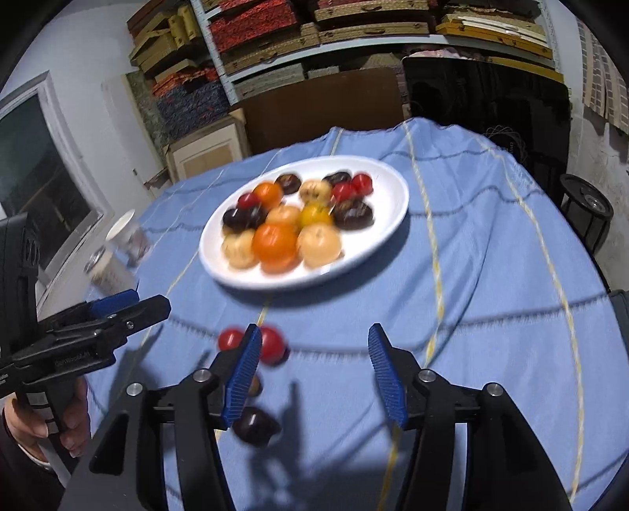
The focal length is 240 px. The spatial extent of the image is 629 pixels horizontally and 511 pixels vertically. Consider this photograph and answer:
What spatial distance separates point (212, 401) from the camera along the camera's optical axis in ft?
0.210

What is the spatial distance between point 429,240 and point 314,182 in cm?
15.0

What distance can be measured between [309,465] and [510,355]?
0.163m

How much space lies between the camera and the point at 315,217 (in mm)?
237

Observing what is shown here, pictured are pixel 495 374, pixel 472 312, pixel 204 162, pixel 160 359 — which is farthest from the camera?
pixel 204 162

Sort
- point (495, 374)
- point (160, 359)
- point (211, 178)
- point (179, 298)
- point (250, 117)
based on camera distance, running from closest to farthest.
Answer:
point (495, 374) < point (160, 359) < point (179, 298) < point (211, 178) < point (250, 117)

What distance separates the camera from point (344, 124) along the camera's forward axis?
3.485 ft

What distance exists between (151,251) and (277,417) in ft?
1.279

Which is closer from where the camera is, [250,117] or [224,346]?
[224,346]

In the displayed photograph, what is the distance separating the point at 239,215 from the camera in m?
0.246

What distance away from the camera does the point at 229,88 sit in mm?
1017

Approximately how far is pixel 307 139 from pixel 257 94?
40.3cm

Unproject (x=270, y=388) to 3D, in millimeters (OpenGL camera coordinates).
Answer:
(-36, -94, -170)

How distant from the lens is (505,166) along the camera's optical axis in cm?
26.0

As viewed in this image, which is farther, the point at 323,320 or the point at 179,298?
the point at 179,298

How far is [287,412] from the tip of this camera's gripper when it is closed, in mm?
76

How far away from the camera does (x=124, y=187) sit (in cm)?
107.7

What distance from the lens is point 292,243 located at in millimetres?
226

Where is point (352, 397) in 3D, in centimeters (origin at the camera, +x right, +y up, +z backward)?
(2.5, -9.0, -15.1)

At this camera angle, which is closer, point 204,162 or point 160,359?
point 160,359

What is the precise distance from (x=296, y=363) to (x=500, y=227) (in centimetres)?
24.6

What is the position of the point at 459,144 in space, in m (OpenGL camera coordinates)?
(0.272, 0.234, -0.357)

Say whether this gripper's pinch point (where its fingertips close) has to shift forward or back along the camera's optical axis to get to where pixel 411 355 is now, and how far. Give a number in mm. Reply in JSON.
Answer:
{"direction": "back", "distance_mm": 41}

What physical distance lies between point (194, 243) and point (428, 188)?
1.171 feet

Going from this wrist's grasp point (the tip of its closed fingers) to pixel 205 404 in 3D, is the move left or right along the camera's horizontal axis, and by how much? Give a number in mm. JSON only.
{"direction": "left", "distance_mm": 36}

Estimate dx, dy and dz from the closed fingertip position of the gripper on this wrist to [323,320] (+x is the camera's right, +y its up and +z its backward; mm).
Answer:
(5, -8, -72)

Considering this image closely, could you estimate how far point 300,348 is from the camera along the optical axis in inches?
7.40
